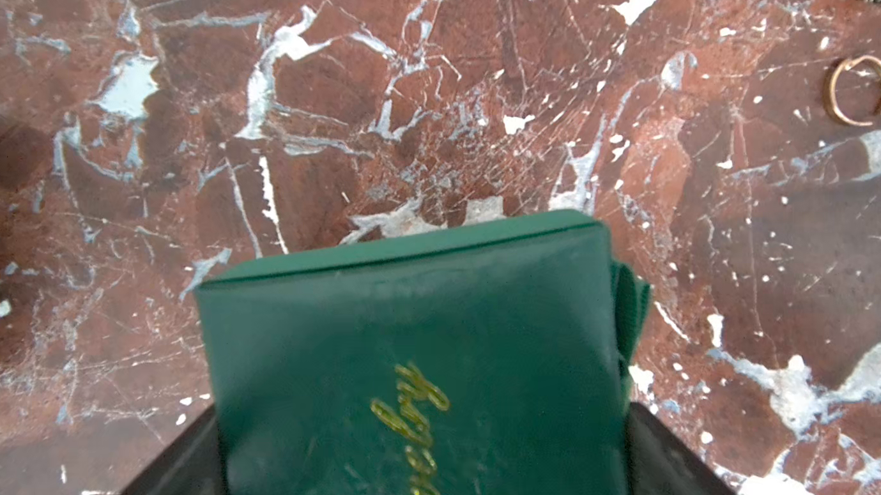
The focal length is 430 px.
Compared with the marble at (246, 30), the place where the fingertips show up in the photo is lower.
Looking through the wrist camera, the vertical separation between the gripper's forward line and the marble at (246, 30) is 68 mm up.
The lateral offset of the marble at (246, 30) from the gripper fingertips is 57 mm left.
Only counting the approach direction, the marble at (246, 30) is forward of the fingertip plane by 76 mm.
